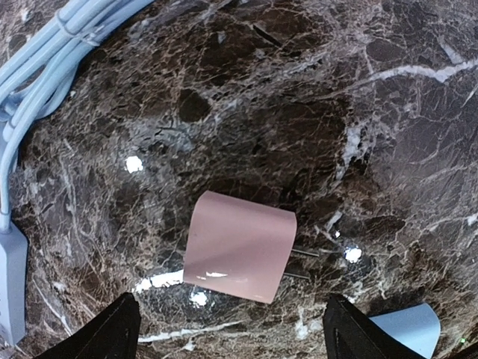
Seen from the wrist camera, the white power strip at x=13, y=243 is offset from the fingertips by 0.18 metres left.
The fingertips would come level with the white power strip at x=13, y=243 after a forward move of 0.05 metres.
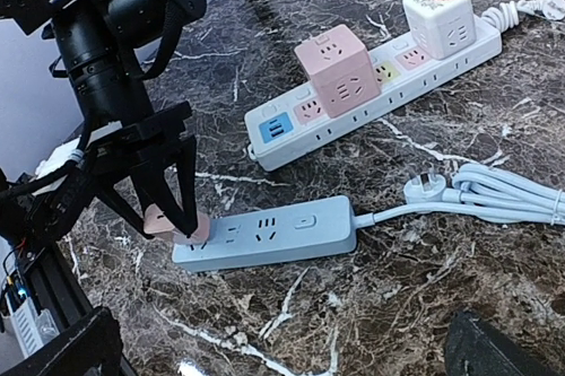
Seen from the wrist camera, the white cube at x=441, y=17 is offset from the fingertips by 0.15 metres right.
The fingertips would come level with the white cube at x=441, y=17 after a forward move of 0.29 metres.
